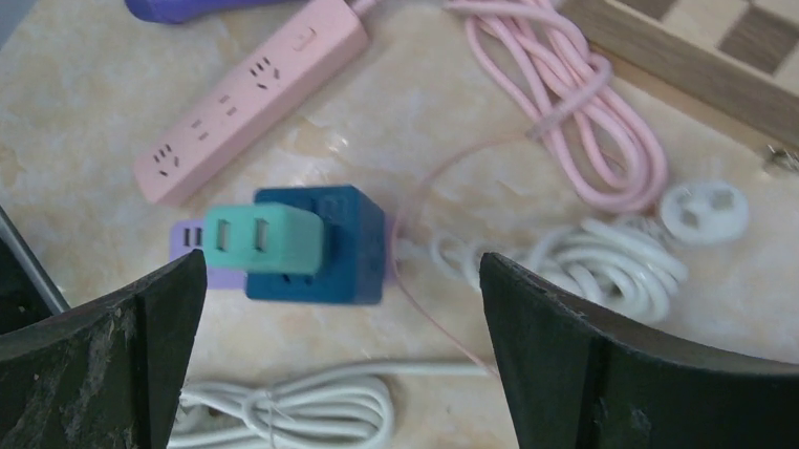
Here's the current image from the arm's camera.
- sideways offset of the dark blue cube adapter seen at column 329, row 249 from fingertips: Left 0.8 cm
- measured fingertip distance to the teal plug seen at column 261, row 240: 4.8 cm
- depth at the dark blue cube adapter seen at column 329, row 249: 21.8 cm
